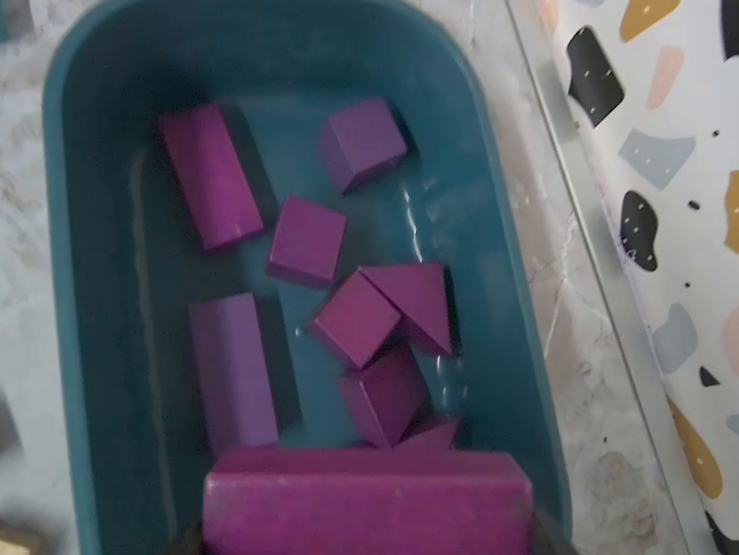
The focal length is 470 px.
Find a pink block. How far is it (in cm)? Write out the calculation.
Pixel: (197, 138)
Edge pixels: (185, 111), (235, 242)
Size in the image = sqrt((235 - 185)^2 + (242 - 111)^2) = 140 px
True size: about 5.9 cm
Depth = focal length * true size / size in the image = 470 * 5.9 / 140 = 19.8 cm
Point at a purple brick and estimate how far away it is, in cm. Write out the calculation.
Pixel: (360, 546)
Edge pixels: (205, 546), (529, 551)
Size in the image = sqrt((529 - 205)^2 + (551 - 546)^2) = 324 px
True size: about 5.7 cm
Depth = focal length * true size / size in the image = 470 * 5.7 / 324 = 8.3 cm
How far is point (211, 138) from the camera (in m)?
0.21
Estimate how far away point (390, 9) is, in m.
0.20
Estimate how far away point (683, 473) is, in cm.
30.4
